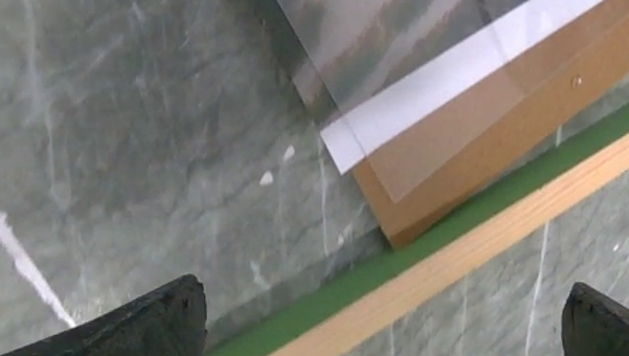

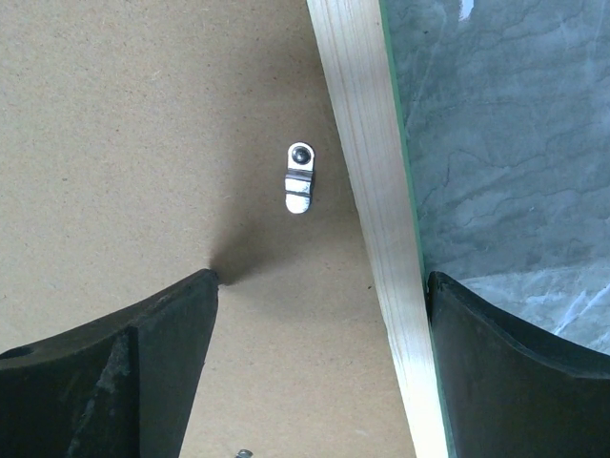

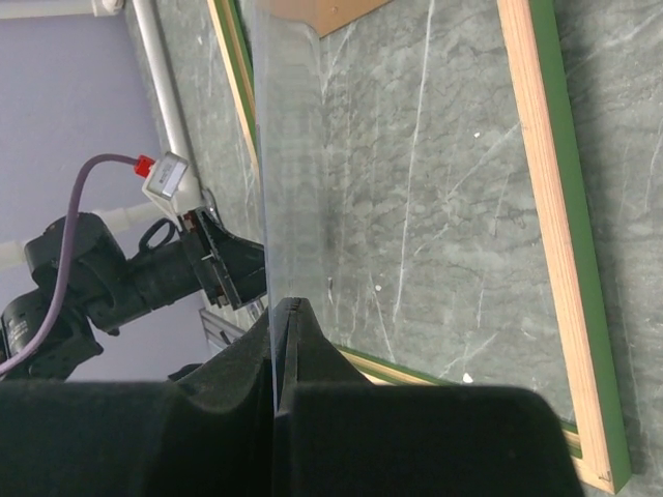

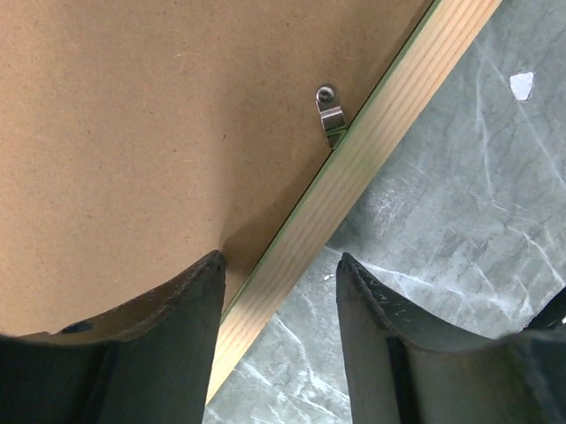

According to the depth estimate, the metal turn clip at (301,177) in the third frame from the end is 5.3 inches from the camera.
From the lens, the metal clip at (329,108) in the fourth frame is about 5.2 inches away.
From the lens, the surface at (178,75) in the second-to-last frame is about 25.9 inches away.
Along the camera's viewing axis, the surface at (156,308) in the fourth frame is 3.5 inches out.
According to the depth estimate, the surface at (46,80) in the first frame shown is 6.6 inches from the camera.
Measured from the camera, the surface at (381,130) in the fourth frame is 5.0 inches away.
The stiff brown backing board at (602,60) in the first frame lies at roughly 9.3 inches from the camera.
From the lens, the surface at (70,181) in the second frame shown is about 6.0 inches away.
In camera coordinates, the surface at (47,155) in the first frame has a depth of 6.8 inches.
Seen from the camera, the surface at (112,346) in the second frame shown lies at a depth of 3.3 inches.
